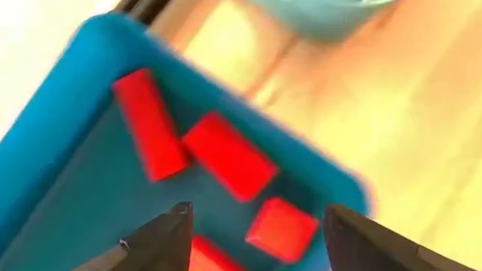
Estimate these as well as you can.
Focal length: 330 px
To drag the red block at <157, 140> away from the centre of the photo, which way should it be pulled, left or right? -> Left.
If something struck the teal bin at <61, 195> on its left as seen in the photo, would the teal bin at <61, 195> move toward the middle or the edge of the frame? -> The middle.
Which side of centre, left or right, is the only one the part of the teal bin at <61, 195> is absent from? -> Right.
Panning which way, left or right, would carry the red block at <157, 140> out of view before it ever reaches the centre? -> Right.
